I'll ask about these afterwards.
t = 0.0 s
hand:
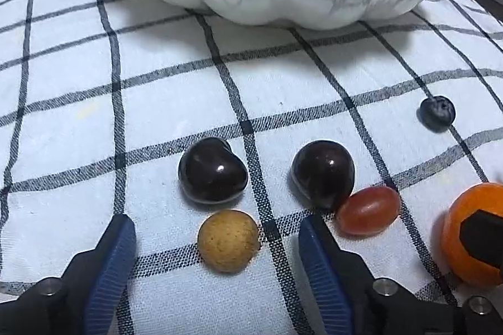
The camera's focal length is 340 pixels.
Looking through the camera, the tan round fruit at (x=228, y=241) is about 4 inches away.
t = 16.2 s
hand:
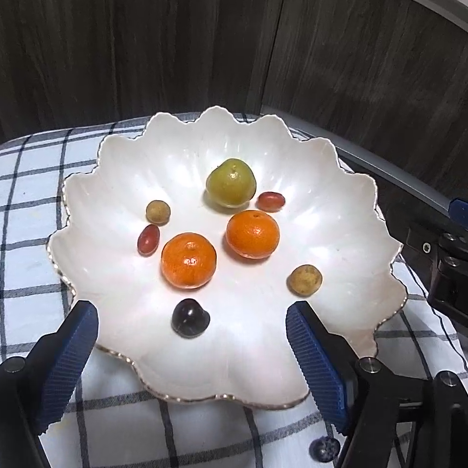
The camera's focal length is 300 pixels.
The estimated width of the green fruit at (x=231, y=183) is 2 inches.
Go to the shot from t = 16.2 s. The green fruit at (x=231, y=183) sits 11 inches from the camera.
